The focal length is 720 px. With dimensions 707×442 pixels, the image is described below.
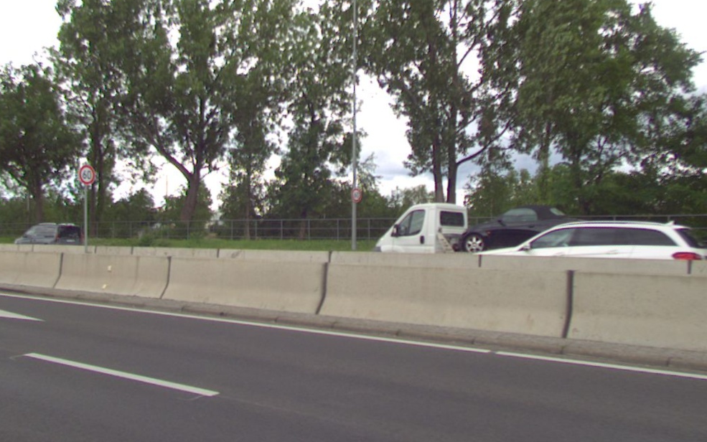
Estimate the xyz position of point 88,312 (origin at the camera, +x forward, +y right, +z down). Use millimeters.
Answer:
(11562, -4416, 1481)

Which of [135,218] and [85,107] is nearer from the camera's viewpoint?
[85,107]

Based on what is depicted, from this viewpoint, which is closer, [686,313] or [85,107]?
[686,313]

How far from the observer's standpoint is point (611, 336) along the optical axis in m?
7.94

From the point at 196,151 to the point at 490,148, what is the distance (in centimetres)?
2049

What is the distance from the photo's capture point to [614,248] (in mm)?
14068

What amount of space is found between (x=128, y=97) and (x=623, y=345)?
43.1 metres

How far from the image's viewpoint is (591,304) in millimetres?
8245

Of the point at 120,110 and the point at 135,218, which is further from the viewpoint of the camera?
the point at 135,218

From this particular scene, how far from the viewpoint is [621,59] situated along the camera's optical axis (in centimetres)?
3050

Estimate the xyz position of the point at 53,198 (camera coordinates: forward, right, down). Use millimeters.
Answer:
(64215, -27930, -2050)

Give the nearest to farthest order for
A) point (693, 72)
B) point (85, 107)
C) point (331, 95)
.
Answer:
1. point (693, 72)
2. point (331, 95)
3. point (85, 107)

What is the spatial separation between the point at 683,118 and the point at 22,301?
30.0 m

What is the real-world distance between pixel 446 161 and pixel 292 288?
26.7 metres

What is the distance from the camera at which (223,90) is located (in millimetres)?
43981

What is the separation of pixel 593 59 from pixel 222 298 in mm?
20401

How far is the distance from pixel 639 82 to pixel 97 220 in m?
39.3

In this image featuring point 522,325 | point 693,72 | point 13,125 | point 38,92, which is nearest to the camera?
point 522,325

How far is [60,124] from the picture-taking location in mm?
44265

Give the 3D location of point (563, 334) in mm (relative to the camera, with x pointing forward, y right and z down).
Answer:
(8245, 2300, 1230)

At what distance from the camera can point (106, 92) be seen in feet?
147

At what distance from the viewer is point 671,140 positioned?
108 ft

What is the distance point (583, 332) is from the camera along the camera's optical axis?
26.7ft
